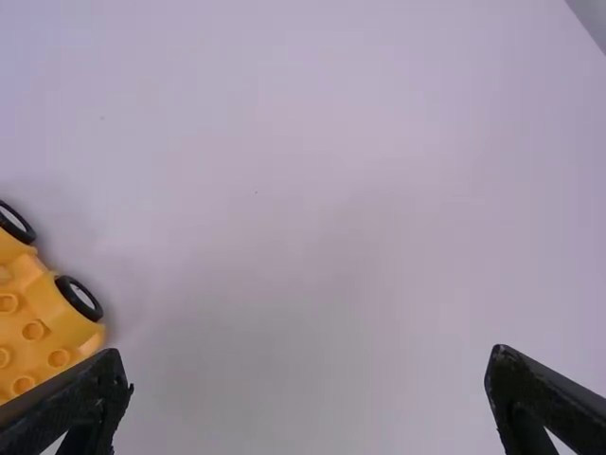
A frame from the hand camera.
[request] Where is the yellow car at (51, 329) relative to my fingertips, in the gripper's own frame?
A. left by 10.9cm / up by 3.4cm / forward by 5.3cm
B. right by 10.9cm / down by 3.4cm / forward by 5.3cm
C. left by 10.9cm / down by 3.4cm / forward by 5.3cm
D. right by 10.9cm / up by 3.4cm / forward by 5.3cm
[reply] C
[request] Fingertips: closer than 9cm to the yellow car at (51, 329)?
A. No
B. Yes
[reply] A
